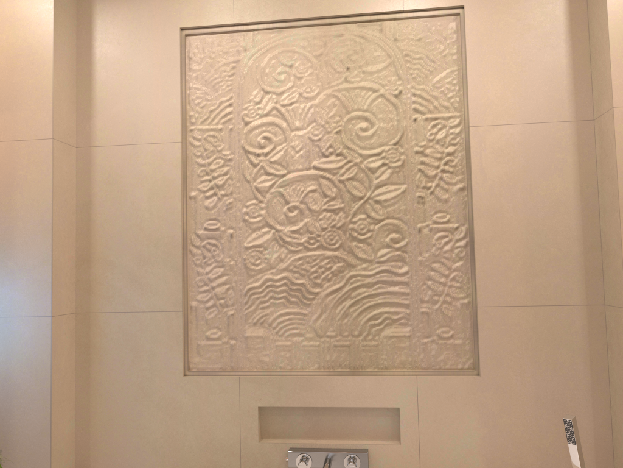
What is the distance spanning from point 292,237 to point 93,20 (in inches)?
46.1

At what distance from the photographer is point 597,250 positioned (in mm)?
1854

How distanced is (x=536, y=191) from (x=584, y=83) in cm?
41

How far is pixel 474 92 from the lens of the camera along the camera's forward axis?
1.94 m

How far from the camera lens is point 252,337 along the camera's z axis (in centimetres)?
200

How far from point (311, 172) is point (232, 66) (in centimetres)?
52

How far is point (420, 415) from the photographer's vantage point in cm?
189

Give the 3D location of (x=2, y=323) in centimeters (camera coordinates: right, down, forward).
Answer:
(-111, 32, 194)

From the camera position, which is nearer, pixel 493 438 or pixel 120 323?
pixel 493 438

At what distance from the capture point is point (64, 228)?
2.01 metres

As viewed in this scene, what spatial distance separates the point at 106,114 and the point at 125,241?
0.50 metres

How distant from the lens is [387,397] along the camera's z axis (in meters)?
1.91

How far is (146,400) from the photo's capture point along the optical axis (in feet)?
6.59

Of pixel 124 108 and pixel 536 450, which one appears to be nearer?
pixel 536 450

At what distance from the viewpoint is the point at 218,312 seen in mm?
2023

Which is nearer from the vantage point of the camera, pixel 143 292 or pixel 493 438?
pixel 493 438

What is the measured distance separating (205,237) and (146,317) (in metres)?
0.37

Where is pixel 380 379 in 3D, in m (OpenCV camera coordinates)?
(0.24, 0.51, 1.91)

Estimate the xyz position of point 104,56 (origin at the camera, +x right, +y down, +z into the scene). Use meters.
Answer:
(-0.81, -0.69, 2.11)

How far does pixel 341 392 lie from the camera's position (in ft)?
6.32

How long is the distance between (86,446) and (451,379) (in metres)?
1.37
